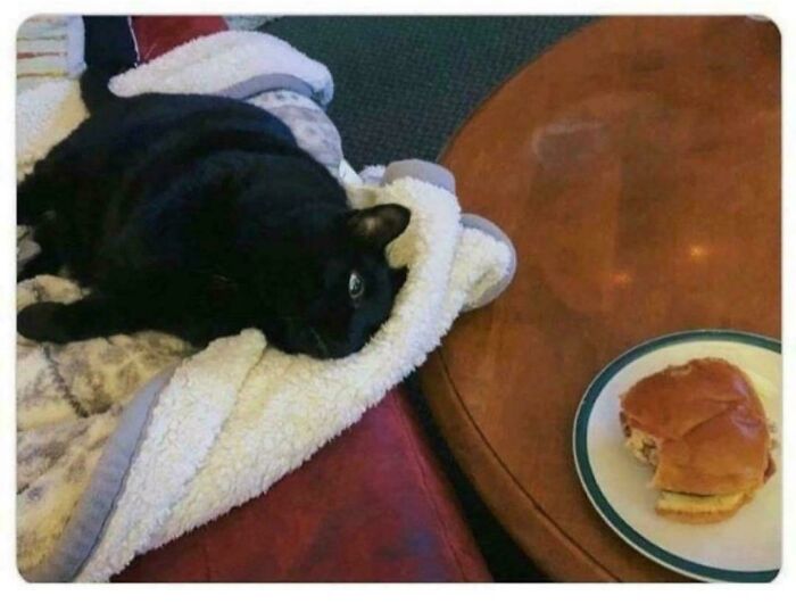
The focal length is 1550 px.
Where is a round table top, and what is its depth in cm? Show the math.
Location: (608, 249)
Opposite edges: (508, 527), (690, 22)
Apparent size = sqrt((690 - 508)^2 + (527 - 22)^2) = 537 px
Actual size: about 55.3 cm
Depth = focal length * actual size / apparent size = 1550 * 55.3 / 537 = 159.6 cm
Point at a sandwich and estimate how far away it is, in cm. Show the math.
Location: (699, 438)
Opposite edges: (671, 366), (730, 515)
Apparent size = sqrt((730 - 671)^2 + (515 - 366)^2) = 160 px
Actual size: about 14.0 cm
Depth = focal length * actual size / apparent size = 1550 * 14.0 / 160 = 135.6 cm
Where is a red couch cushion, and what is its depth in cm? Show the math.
Location: (336, 519)
Opposite edges: (117, 577), (448, 491)
Apparent size = sqrt((448 - 117)^2 + (577 - 491)^2) = 342 px
Actual size: about 29.9 cm
Depth = focal length * actual size / apparent size = 1550 * 29.9 / 342 = 135.5 cm
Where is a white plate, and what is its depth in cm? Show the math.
Location: (632, 478)
Opposite edges: (648, 341), (714, 580)
Apparent size = sqrt((714 - 648)^2 + (580 - 341)^2) = 248 px
Actual size: about 22.0 cm
Depth = focal length * actual size / apparent size = 1550 * 22.0 / 248 = 137.5 cm
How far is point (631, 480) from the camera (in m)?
1.392
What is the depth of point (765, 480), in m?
1.375
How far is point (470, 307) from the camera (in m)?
1.554
